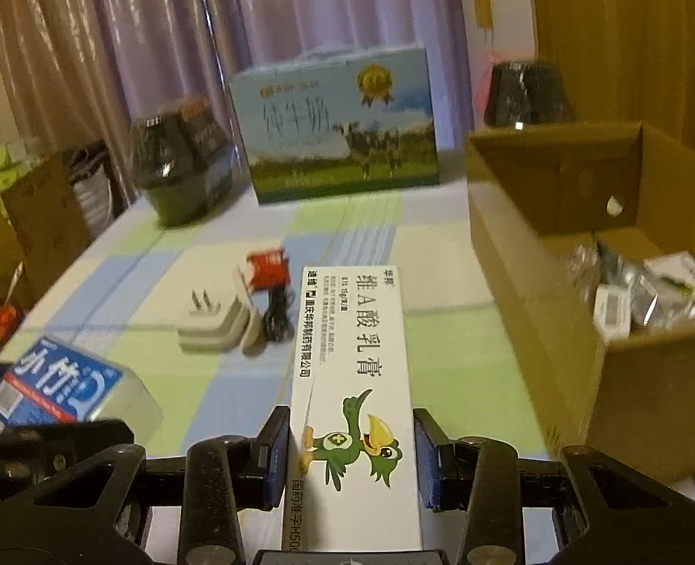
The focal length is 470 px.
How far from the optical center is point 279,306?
18.36 inches

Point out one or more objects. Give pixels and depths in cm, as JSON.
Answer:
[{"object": "cardboard box", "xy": [673, 387], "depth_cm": 18.8}, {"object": "long white ointment box", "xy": [352, 374], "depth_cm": 14.0}]

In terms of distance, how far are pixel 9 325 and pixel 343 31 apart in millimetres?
1306

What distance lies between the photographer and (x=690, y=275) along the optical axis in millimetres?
352

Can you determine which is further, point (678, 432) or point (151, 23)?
point (151, 23)

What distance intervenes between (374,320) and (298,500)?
0.064 meters

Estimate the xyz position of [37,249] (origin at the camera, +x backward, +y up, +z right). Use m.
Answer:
(-1.166, 0.104, -0.883)

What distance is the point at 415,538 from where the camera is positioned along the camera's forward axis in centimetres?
10.4

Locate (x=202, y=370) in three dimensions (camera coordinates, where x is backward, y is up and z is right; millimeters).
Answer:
(-419, -79, -132)

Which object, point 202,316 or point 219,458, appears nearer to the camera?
point 219,458

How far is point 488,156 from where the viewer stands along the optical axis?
0.459m

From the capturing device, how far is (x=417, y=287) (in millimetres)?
473

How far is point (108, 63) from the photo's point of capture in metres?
1.466

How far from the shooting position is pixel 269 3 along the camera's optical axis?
138.0cm

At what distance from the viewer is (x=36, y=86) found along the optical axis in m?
1.568

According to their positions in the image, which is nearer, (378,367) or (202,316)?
(378,367)

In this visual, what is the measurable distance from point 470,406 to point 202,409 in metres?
0.214

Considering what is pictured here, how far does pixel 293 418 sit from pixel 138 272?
0.548 m
